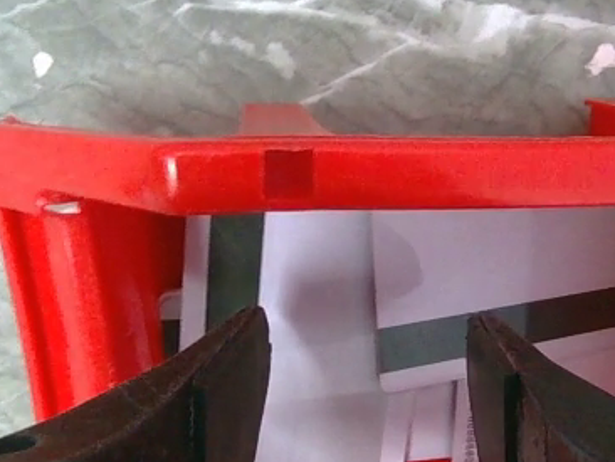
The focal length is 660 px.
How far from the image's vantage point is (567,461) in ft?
0.20

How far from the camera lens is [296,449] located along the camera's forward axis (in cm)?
17.7

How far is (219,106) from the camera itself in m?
0.17

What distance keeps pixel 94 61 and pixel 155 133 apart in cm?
2.1

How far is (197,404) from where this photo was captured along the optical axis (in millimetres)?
98

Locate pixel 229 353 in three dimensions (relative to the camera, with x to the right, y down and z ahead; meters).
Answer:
(-0.014, 0.022, 0.119)

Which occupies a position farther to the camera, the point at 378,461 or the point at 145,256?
the point at 378,461

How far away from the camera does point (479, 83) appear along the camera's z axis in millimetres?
169

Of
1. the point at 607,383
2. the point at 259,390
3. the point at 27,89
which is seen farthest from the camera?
the point at 607,383

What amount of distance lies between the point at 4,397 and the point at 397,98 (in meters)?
0.13

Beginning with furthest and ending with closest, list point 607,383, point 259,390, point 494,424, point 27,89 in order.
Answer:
point 607,383
point 27,89
point 259,390
point 494,424

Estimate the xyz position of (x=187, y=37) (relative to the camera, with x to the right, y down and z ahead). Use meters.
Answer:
(-0.028, -0.046, 0.161)

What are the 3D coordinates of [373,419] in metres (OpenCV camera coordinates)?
(0.018, 0.051, 0.176)

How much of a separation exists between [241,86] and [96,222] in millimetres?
53

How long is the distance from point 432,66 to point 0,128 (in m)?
0.10

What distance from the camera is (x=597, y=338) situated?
18.2cm

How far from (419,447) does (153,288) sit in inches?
3.31

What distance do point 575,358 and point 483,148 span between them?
112 millimetres

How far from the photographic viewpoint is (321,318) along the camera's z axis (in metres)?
0.17

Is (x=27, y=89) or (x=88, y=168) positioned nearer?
(x=88, y=168)

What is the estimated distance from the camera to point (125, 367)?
0.467 ft

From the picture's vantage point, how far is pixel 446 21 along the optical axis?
16.4 centimetres

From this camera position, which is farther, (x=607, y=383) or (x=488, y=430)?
(x=607, y=383)
